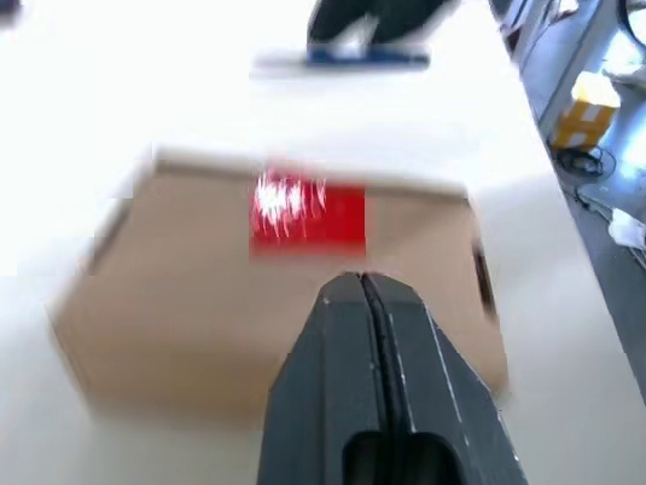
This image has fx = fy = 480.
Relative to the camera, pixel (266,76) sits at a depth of 406 millimetres.
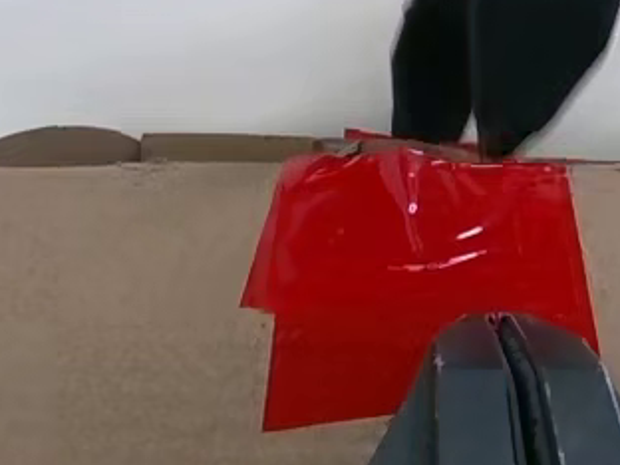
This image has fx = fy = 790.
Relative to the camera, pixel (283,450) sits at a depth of 97 millimetres.
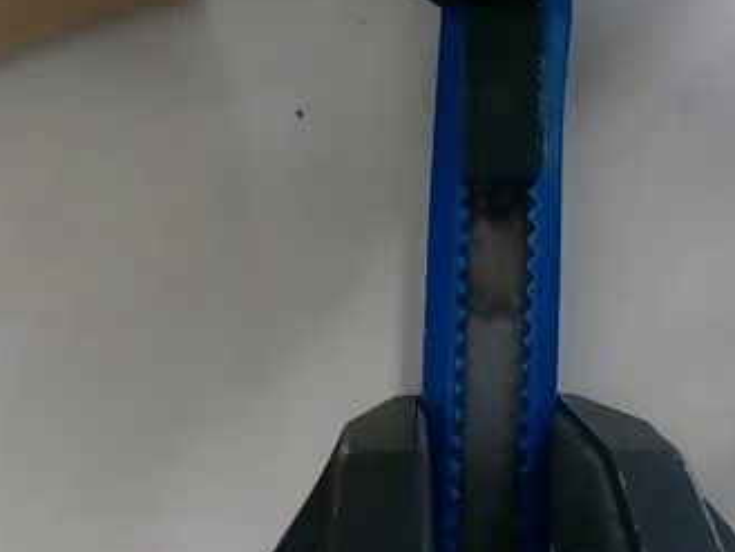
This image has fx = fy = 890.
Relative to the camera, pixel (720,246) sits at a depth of 115 millimetres.
